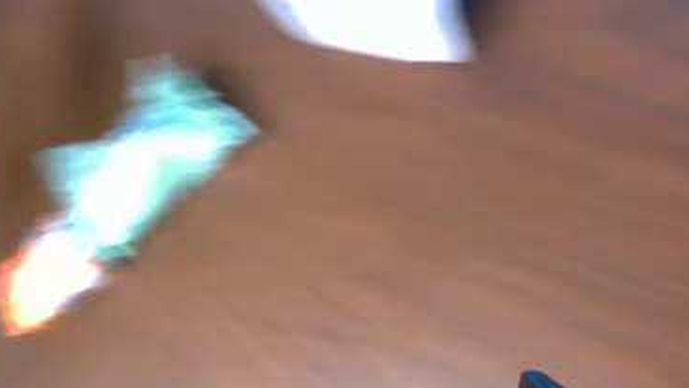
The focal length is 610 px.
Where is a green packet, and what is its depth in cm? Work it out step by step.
Location: (115, 177)
Opposite edges: (68, 223), (206, 85)
Apparent size = √((206 - 68)² + (223 - 85)²) = 195 px
Actual size ≈ 11.9 cm
Distance from the camera = focal length · actual size / apparent size = 610 · 11.9 / 195 = 37.2 cm
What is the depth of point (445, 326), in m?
0.275
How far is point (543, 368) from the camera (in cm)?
25.1
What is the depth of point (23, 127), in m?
0.475
